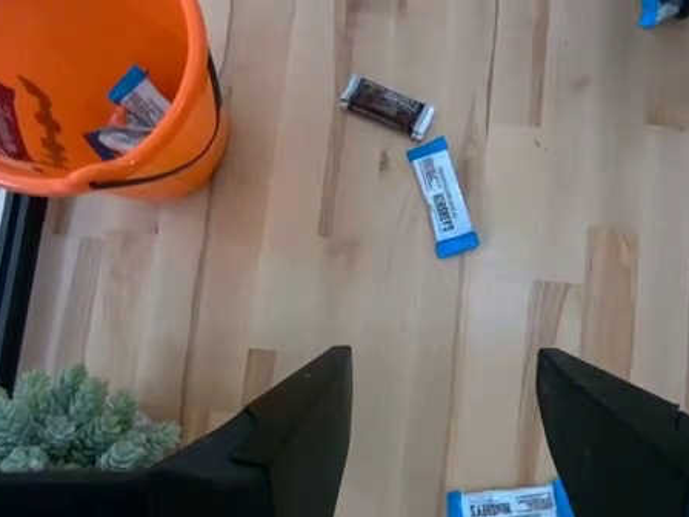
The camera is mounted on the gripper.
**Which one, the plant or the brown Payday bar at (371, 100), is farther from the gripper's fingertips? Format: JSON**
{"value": "brown Payday bar"}

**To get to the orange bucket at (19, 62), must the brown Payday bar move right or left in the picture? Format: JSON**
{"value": "left"}

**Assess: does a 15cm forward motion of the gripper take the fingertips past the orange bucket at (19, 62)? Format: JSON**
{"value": false}

